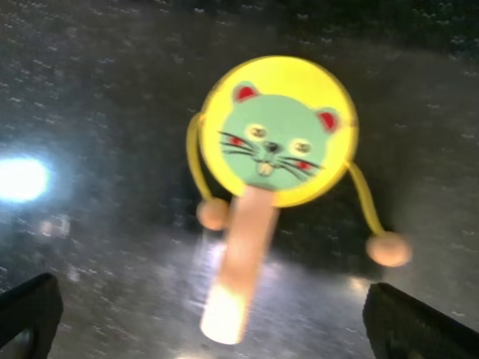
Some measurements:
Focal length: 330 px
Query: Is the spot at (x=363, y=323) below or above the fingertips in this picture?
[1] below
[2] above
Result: [1]
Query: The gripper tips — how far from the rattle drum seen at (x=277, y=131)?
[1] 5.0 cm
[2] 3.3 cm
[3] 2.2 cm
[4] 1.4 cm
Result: [1]
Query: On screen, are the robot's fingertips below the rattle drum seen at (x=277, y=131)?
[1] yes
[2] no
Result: [1]
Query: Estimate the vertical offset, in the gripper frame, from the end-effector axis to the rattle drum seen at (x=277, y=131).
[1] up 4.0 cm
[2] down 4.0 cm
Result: [1]
